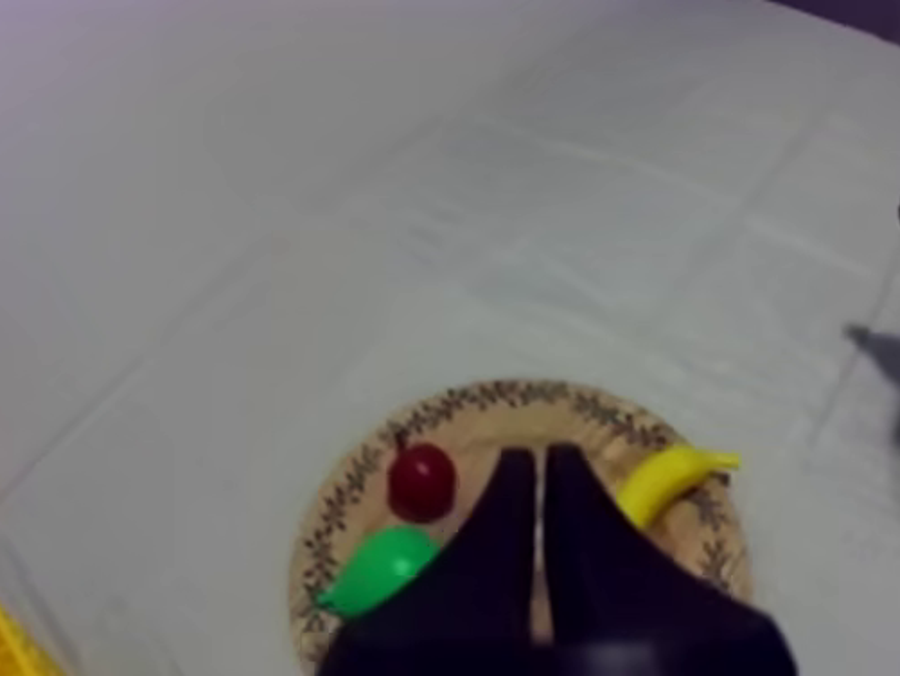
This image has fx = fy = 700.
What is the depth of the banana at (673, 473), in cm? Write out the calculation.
Real span ≈ 3.6 cm
Endpoints: (659, 453), (687, 493)
Apparent span = √((687 - 659)² + (493 - 453)²) = 49 px
Distance = focal length × real span / apparent span = 700 × 3.6 / 49 = 51.4 cm
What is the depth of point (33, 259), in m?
0.519
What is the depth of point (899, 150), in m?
0.767
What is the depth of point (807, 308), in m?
0.616
